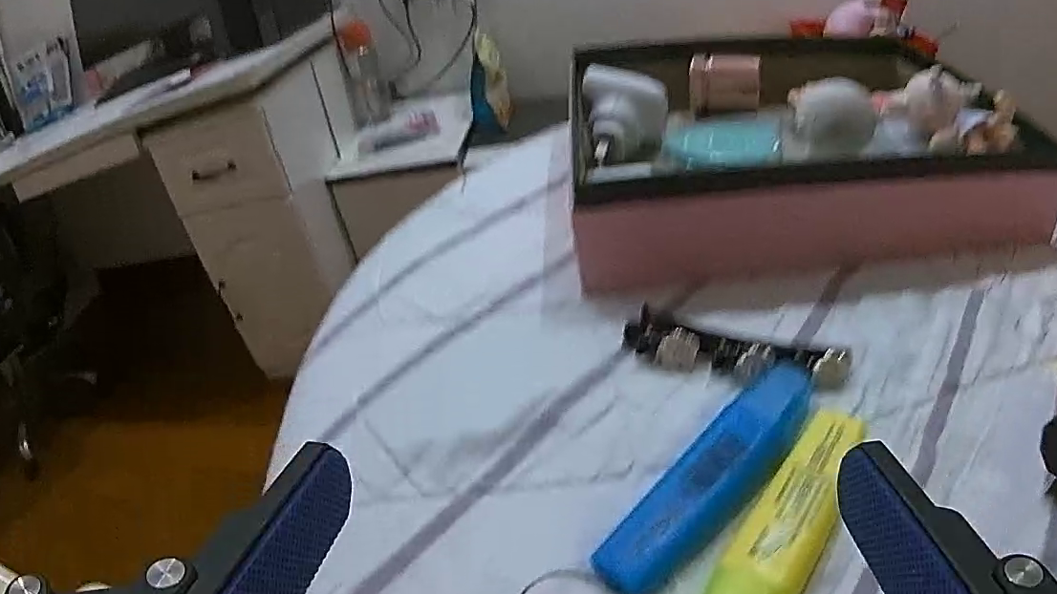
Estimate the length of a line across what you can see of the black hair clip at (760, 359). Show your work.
True span ≈ 9.2 cm
Edges: (623, 330), (844, 378)
Span in the image = √((844 - 623)² + (378 - 330)²) = 226 px
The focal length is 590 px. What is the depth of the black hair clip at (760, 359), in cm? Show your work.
Depth = focal length · true span / span in the image = 590 · 9.2 / 226 = 24.0 cm
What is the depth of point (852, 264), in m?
0.274
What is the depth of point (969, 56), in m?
1.351
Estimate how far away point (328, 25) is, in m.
1.156
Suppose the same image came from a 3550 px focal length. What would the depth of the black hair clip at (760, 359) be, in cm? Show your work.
Depth = focal length · true span / span in the image = 3550 · 9.2 / 226 = 144.5 cm
